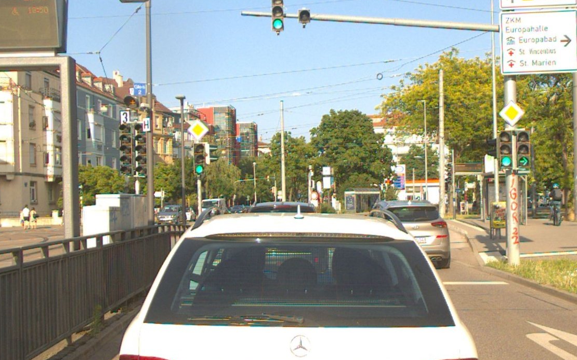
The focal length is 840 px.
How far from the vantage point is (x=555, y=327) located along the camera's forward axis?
423 inches

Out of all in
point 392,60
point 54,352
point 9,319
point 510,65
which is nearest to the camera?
point 9,319

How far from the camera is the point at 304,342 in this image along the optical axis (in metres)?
3.44

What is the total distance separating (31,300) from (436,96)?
62.3 meters

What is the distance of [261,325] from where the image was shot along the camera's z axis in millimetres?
3477

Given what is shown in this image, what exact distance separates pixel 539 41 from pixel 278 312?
1694 cm

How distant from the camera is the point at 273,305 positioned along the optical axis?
11.4ft

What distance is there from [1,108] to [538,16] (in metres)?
64.0

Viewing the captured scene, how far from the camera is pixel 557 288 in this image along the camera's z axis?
14.3 metres

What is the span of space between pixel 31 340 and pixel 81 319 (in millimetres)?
1570

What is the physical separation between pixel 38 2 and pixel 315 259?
227 inches

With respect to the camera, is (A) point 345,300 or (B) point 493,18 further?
(B) point 493,18

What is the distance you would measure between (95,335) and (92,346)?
643 millimetres

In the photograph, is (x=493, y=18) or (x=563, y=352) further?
(x=493, y=18)

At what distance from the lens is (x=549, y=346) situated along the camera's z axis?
921cm

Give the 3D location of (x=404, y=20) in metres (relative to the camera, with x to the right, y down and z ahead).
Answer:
(2.66, -3.48, 19.30)

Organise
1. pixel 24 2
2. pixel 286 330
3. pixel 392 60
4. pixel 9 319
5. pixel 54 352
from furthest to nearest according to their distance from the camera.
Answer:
pixel 392 60
pixel 24 2
pixel 54 352
pixel 9 319
pixel 286 330

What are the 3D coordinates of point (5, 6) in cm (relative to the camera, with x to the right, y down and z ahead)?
(-279, -163, 837)

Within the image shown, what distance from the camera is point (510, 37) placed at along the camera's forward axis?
1906 cm

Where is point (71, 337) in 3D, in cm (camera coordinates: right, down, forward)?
(-200, 139, 774)

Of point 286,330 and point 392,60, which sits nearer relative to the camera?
point 286,330

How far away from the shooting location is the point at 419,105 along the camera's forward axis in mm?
68018

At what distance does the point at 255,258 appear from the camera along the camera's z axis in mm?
3712
